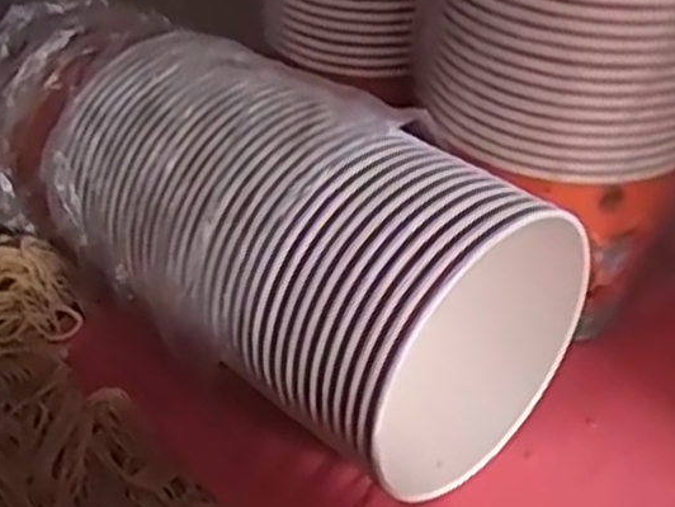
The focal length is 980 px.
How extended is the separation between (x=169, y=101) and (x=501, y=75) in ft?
0.611

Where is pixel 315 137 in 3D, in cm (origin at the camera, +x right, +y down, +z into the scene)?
(-1.2, -6.1, 51.3)

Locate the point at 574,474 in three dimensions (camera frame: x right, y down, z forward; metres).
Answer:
(0.127, 0.119, 0.543)

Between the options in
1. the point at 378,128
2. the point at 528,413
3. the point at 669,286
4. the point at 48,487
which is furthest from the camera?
the point at 669,286

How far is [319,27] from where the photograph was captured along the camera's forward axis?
0.646 metres

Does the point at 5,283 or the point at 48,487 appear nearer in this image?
the point at 48,487

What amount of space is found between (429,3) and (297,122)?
0.114 metres

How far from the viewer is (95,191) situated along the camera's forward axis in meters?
0.566

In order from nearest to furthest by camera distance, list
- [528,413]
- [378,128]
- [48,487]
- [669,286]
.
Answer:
1. [48,487]
2. [378,128]
3. [528,413]
4. [669,286]

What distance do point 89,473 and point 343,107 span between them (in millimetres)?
230

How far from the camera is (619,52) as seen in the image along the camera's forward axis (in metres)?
0.486

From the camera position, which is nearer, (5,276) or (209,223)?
(209,223)

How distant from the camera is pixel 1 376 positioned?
520 mm

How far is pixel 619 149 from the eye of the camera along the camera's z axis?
52.6cm

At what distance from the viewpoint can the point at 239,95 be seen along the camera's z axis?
539mm

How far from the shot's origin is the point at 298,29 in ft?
2.112

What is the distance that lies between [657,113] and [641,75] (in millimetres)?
29

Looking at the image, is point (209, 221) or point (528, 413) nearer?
point (209, 221)

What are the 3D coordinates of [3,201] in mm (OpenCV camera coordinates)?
(-211, -33, 603)

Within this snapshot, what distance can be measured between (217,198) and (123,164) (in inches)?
3.00

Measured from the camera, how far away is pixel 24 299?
0.571 meters

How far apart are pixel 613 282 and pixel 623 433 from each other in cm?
9.4

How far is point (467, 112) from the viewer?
0.538 meters
